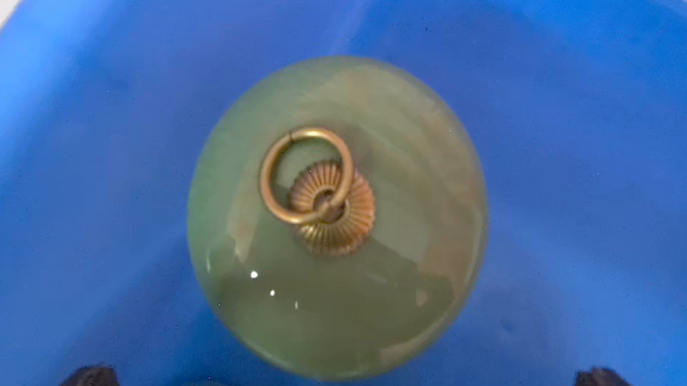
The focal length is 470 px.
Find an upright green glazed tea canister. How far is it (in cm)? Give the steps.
Position in the image: (343, 314)
Edge pixels: (228, 328), (449, 107)
Apparent size = √((449 - 228)² + (328 - 107)²) = 313 px
Actual size ≈ 8.0 cm
Distance = focal length · actual size / apparent size = 470 · 8.0 / 313 = 12.0 cm
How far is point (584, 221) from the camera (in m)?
0.209
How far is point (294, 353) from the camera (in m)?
0.116
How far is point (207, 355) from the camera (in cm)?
20.0
